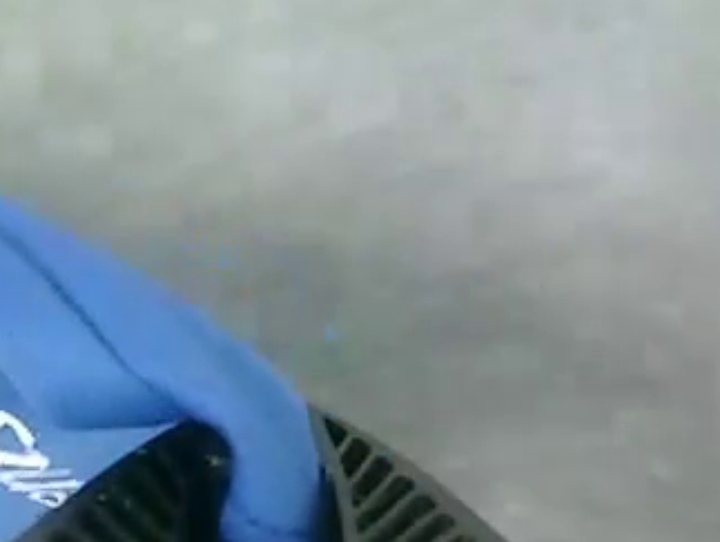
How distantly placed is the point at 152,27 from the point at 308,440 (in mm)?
295

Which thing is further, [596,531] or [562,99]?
[562,99]

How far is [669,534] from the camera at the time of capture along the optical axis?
342 mm

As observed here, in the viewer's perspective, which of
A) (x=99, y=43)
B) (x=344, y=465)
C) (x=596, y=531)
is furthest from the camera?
(x=99, y=43)

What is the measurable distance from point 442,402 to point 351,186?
87mm

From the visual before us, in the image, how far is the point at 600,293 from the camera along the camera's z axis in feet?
1.207

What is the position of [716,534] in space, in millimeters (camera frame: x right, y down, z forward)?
(121, 89, 343)

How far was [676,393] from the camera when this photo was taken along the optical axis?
0.358 meters

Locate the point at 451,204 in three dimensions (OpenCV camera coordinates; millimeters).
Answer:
(34, -25, 374)

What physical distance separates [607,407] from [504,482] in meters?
0.046

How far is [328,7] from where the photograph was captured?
1.305 ft

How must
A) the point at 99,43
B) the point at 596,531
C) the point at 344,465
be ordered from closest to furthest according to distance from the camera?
the point at 344,465
the point at 596,531
the point at 99,43

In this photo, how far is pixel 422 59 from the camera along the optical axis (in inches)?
15.52

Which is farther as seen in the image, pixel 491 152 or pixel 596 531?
pixel 491 152

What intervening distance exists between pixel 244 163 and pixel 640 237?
0.150 meters

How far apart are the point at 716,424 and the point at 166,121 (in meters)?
0.227

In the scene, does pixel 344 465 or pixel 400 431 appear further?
pixel 400 431

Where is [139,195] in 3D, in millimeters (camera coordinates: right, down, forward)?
(-80, -27, 362)

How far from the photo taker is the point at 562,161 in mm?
385

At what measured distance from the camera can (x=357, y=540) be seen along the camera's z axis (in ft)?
0.348

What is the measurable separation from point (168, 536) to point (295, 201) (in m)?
0.268

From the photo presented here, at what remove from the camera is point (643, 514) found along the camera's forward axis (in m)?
0.343

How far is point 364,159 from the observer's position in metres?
0.377
